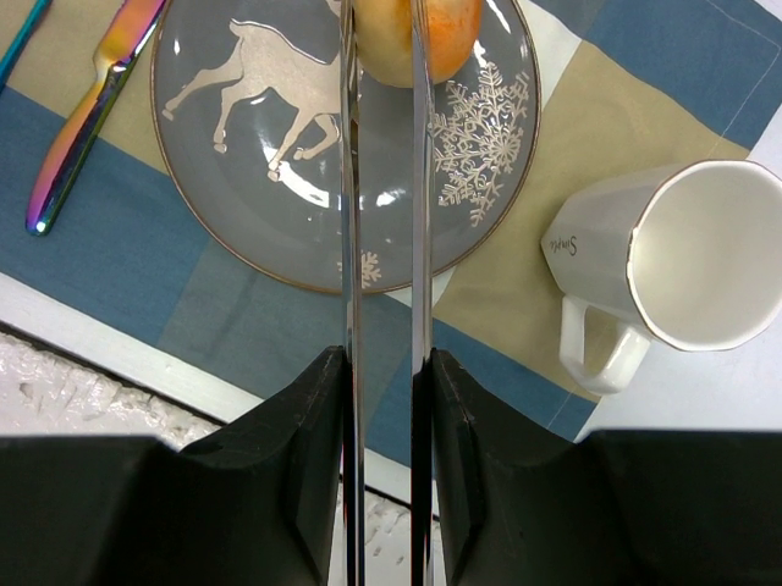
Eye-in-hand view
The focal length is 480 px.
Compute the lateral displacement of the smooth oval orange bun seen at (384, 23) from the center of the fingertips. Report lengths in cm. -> It comes to 0.2 cm to the left.
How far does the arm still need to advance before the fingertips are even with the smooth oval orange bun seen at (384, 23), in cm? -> Close to 11.9 cm.
